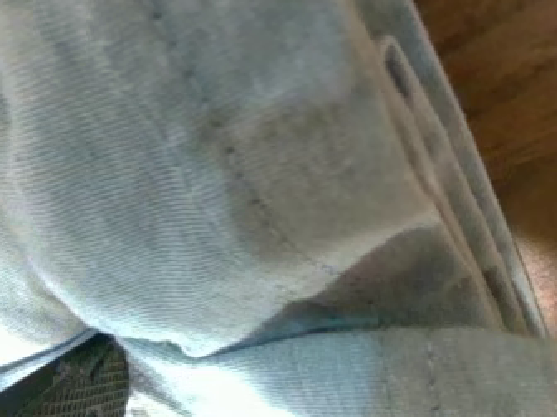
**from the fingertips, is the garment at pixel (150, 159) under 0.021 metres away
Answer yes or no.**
No

